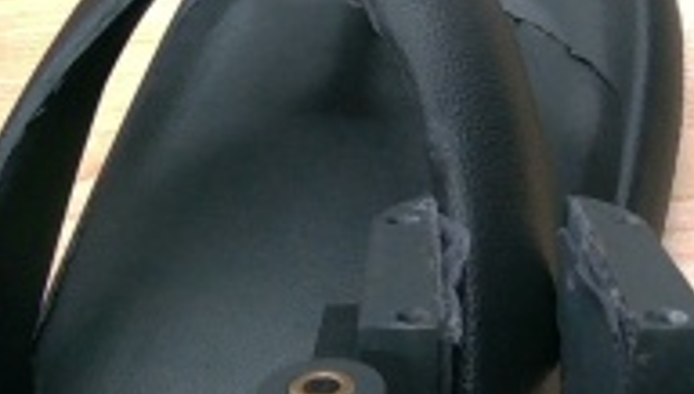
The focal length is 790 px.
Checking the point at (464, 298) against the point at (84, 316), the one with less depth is the point at (464, 298).
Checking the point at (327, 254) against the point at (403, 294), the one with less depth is the point at (403, 294).
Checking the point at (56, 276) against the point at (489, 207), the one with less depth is the point at (489, 207).
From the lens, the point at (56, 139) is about 6.7 inches away.
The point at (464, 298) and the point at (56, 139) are 4.5 inches apart.
